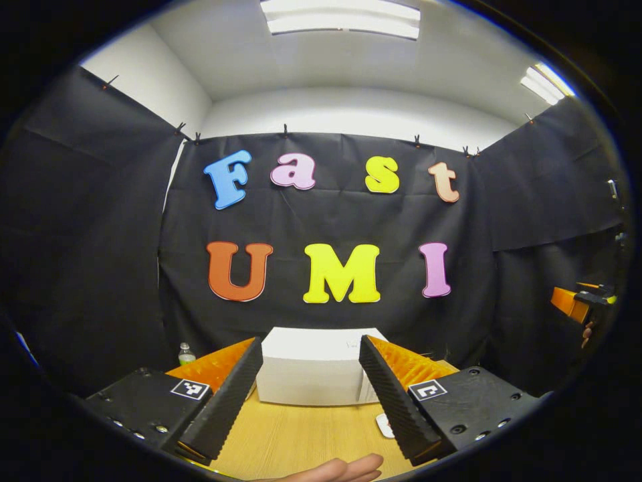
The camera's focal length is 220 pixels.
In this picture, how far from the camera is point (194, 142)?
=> 102.3 cm
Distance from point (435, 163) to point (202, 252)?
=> 140.0 cm
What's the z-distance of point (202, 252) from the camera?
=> 90.4 cm
